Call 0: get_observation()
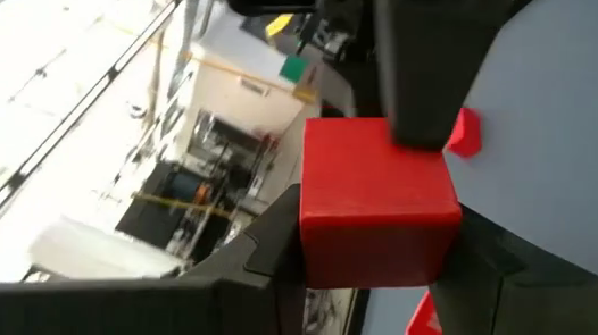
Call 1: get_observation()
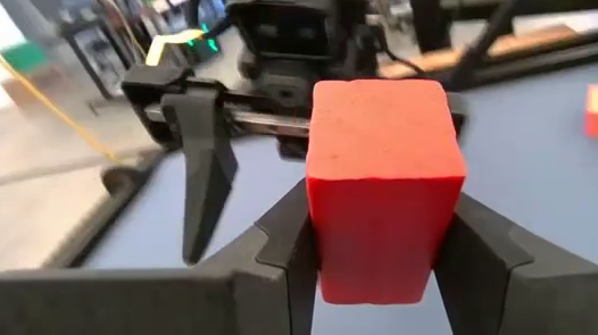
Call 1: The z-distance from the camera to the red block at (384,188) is 7.1 cm.
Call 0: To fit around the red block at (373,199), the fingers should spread 3.1 cm.
